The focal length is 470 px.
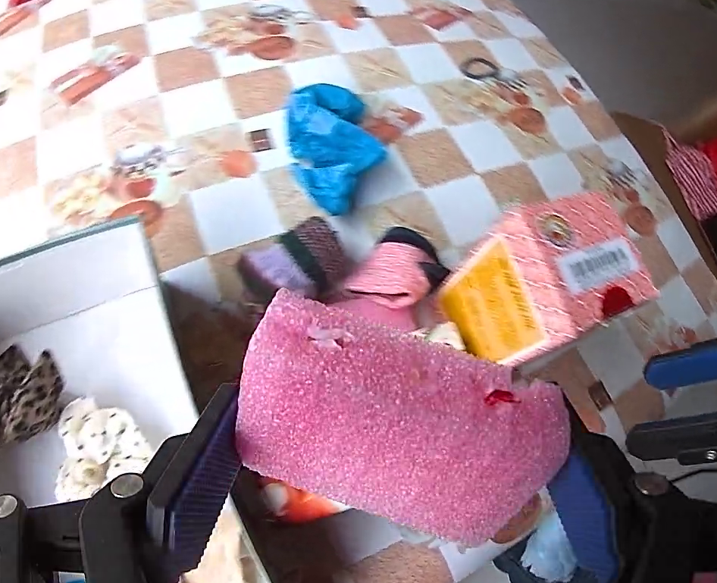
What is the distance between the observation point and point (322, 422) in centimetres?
9.5

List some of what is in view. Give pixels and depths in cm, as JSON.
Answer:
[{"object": "open grey box", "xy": [21, 270], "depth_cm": 23.6}, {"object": "pink sponge", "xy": [400, 421], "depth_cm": 9.2}, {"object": "white dotted scrunchie", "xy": [101, 448], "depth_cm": 24.4}, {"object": "leopard scrunchie", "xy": [2, 396], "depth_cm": 22.9}]

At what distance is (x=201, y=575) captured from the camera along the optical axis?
23.2cm

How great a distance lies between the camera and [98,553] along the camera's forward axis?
58mm

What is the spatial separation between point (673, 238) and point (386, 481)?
0.536 m

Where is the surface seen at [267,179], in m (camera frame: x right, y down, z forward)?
(-0.079, -0.096, 0.388)

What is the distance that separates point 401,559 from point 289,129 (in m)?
0.358

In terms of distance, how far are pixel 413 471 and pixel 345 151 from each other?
0.341m

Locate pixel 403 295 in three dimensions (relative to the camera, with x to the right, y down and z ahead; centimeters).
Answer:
(3.1, 0.3, 32.3)

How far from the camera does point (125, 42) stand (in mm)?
414

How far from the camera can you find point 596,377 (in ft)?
1.232

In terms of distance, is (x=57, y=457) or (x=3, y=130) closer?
(x=57, y=457)

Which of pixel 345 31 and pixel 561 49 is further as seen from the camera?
pixel 561 49

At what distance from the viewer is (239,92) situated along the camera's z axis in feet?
1.372

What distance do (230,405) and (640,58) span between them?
229.2 cm

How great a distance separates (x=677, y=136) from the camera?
2.471 feet

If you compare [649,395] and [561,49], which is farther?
[561,49]

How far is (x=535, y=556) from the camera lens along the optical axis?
0.312 metres
